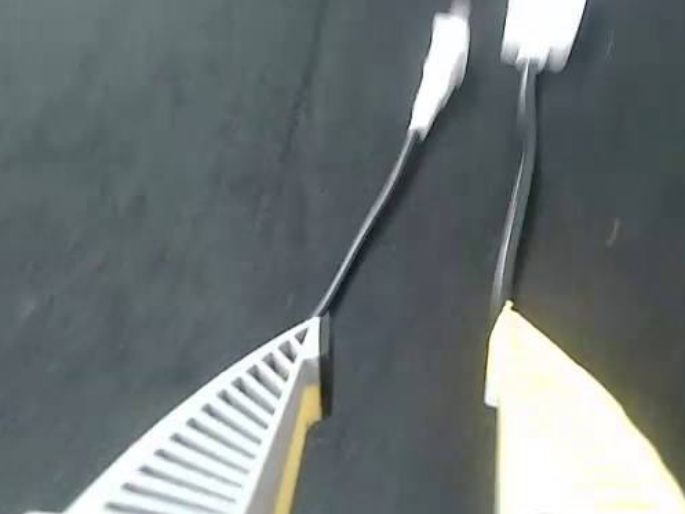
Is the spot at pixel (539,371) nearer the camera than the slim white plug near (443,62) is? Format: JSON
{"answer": true}
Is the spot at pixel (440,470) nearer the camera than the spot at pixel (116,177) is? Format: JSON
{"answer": true}
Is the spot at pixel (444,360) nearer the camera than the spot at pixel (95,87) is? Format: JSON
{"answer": true}
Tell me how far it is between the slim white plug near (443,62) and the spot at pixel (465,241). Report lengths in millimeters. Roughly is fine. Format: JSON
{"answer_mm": 75}
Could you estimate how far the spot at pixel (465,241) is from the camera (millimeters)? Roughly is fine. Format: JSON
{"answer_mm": 221}
